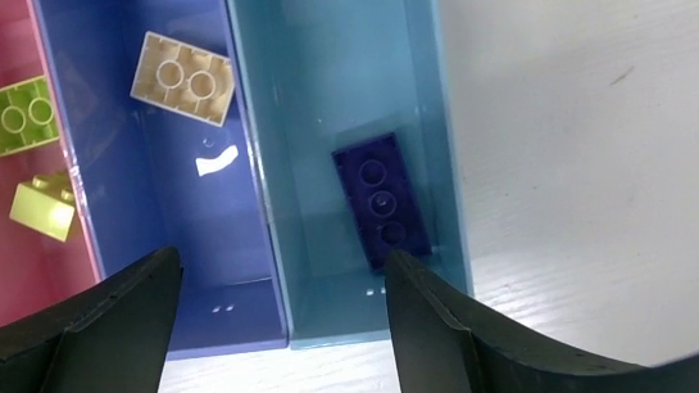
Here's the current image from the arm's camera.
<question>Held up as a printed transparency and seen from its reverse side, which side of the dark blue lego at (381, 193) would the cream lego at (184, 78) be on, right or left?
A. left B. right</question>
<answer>B.</answer>
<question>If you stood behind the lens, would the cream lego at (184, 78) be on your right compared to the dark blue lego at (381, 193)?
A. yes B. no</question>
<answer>B.</answer>
